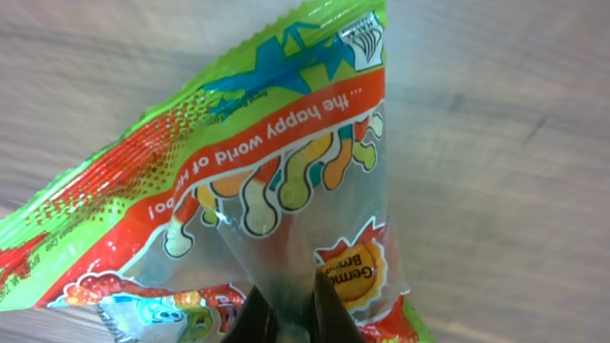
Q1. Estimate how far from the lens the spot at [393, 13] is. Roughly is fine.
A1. 147 millimeters.

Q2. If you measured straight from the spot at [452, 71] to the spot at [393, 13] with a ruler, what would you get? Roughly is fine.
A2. 38 millimeters.

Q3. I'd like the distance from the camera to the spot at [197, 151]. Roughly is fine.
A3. 150 millimeters.

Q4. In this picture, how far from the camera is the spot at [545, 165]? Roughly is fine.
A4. 167 millimeters.

